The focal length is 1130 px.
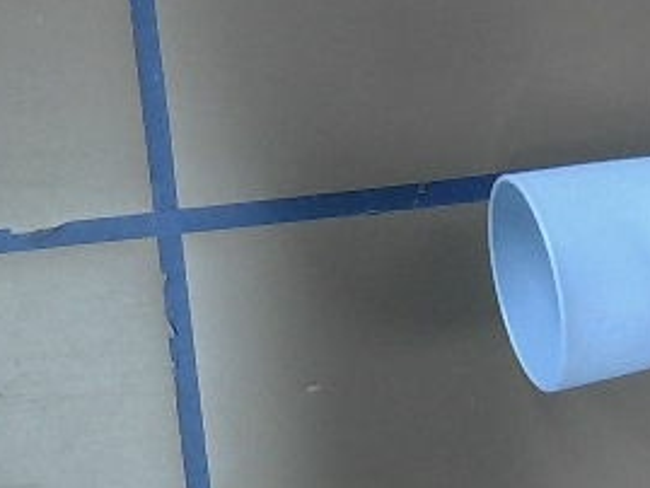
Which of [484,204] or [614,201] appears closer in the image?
[614,201]

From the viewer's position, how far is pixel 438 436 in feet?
1.525

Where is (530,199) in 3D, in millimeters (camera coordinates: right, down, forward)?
(69, -15, 400)

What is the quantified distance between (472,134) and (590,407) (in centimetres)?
12.0

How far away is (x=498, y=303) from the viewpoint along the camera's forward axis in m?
0.457

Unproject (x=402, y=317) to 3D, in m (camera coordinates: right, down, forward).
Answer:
(0.030, 0.029, 0.456)

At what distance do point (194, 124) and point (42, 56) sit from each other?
0.213 feet

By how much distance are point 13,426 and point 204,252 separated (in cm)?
10.9

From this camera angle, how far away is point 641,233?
390 mm

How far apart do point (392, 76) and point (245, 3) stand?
0.206ft

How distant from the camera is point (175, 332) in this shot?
17.81 inches

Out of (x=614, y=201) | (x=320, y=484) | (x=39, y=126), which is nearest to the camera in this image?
(x=614, y=201)

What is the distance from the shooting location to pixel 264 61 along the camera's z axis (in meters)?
0.436

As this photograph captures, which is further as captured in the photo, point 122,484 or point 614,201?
point 122,484

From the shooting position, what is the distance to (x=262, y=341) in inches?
17.90

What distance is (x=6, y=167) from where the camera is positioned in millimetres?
437

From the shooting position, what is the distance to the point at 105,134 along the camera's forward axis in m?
0.437

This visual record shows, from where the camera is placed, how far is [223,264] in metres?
0.448

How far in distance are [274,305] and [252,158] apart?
2.35 inches

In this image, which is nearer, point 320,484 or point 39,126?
point 39,126

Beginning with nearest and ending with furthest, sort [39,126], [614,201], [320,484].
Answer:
1. [614,201]
2. [39,126]
3. [320,484]

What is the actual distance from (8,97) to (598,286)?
22.9cm

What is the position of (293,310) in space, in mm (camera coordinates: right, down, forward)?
(-13, 27, 453)
